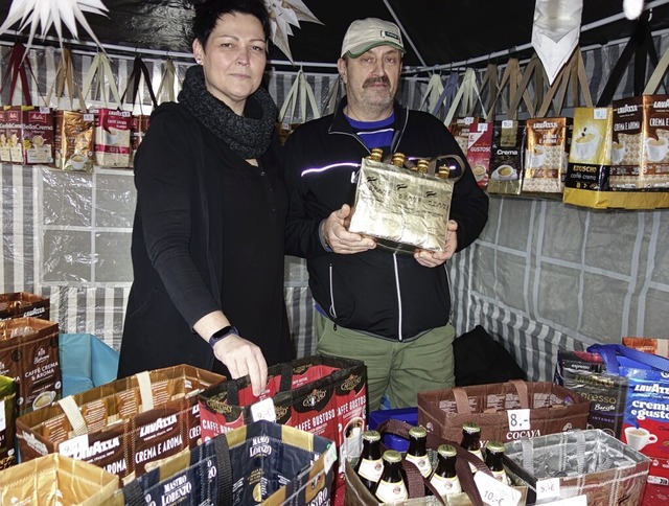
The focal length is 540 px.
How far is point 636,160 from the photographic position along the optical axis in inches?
64.1

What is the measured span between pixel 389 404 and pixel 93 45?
230 cm

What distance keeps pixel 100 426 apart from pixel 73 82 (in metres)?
2.31

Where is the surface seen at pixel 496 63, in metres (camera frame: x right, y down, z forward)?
(0.74, -0.87, 2.46)

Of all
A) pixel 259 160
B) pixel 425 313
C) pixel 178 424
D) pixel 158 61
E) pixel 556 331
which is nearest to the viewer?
pixel 178 424

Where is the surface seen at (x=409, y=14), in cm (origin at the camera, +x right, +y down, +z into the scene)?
(34, -108, 243)

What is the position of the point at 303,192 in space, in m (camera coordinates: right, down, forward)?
(-0.11, -0.21, 1.84)

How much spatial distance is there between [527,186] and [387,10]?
1.04 meters

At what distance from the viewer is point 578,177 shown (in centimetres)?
180

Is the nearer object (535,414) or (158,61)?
(535,414)

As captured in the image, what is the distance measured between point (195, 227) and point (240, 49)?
468 millimetres

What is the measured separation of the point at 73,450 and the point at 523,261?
2.26 m

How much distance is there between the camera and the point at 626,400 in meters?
1.30

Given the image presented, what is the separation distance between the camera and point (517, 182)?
87.2 inches

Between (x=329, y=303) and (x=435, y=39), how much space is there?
1.51m

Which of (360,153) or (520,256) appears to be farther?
(520,256)

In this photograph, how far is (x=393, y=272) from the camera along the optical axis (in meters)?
1.71

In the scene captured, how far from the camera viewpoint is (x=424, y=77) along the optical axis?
3.09 meters

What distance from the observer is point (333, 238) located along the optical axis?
4.75 ft

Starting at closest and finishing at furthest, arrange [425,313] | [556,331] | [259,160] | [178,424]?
[178,424] → [259,160] → [425,313] → [556,331]

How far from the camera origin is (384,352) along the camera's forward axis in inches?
69.4

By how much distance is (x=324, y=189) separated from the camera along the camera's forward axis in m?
1.78

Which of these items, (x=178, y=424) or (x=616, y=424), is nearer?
(x=178, y=424)
